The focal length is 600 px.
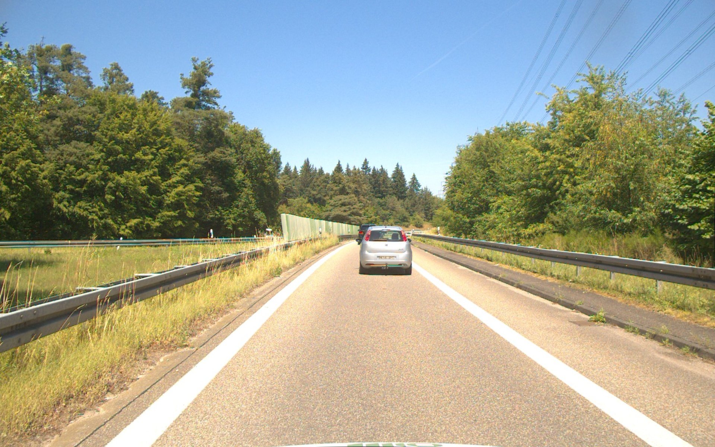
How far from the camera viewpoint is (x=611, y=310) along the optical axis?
10.2 metres

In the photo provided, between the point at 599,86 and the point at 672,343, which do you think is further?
the point at 599,86

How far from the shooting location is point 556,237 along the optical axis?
3116 centimetres

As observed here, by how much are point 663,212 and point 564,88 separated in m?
12.7

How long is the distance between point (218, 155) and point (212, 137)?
14.8ft

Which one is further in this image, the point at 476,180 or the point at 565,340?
the point at 476,180

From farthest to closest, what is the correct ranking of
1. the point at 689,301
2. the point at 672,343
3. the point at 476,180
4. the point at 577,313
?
the point at 476,180 > the point at 577,313 > the point at 689,301 > the point at 672,343

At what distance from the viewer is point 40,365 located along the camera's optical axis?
5.52 m

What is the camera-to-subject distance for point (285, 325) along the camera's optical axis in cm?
920

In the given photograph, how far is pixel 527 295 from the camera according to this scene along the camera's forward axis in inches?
537

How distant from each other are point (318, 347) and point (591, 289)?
7.75 meters

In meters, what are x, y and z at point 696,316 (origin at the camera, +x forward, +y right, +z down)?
(8.89, 4.93, 1.36)

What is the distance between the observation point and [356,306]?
11457 mm

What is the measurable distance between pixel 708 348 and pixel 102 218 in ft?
205

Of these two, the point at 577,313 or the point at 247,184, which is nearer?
the point at 577,313

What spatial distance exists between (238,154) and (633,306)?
69.6 meters

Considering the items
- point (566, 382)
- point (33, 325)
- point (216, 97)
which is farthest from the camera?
point (216, 97)

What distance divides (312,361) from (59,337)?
271 centimetres

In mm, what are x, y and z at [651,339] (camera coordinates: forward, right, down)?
(8317, 3993, 1574)

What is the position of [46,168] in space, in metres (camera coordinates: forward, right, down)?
(57.29, -30.17, -4.65)

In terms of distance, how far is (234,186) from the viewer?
71.2 meters

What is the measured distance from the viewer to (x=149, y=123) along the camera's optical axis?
6233 centimetres

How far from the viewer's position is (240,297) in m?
12.1
